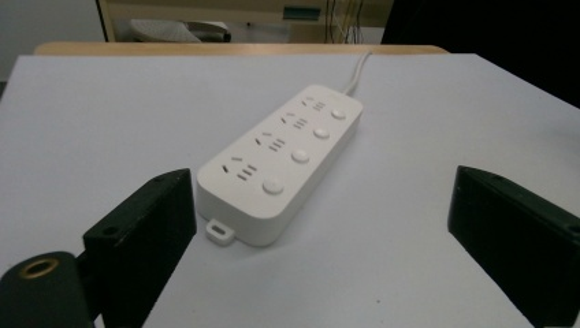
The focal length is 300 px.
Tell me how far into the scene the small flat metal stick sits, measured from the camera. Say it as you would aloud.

Not found

Give me the range from the camera to the point at x=456, y=252. Say it as you would aloud.

Two hundred thirty-one millimetres

Locate the power strip with one point.

x=285, y=157

